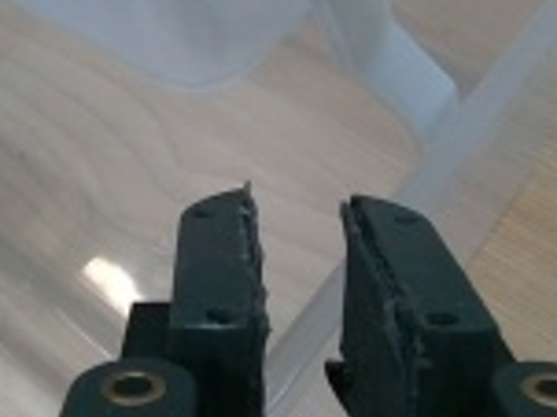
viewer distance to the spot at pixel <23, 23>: 292 millimetres
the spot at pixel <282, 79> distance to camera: 269 millimetres
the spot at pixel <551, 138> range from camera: 250 millimetres
